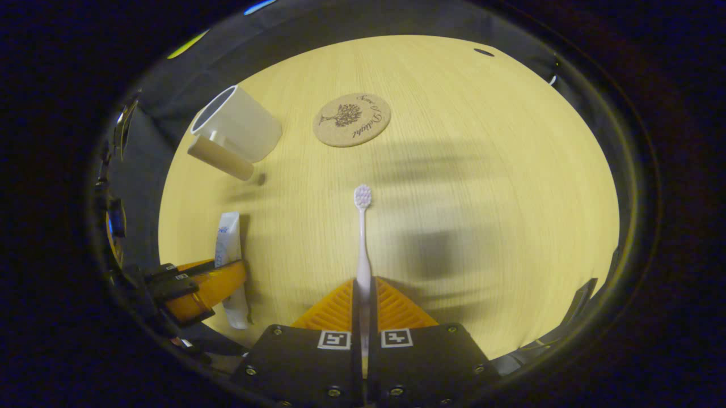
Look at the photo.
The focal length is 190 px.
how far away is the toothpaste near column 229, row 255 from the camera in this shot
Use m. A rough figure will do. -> Around 0.13 m
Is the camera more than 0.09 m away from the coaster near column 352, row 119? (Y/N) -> Y
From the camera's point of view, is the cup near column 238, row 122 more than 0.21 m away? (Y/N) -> N
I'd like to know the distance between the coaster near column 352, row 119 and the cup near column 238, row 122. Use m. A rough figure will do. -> Around 0.11 m
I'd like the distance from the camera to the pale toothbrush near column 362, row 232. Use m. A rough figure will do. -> Around 0.14 m
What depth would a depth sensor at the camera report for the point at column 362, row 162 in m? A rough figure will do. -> Around 0.15 m
